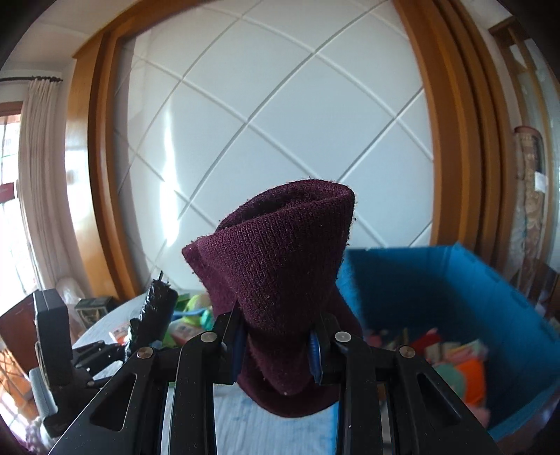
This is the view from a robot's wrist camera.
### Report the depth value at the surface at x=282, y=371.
10 centimetres

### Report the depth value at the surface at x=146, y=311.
18 centimetres

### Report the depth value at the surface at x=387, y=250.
55 centimetres

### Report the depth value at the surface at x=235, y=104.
72 centimetres

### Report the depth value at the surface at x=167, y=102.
74 centimetres

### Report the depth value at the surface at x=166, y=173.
85 centimetres

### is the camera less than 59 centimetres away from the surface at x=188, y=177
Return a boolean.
false

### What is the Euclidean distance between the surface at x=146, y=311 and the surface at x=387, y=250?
58 centimetres

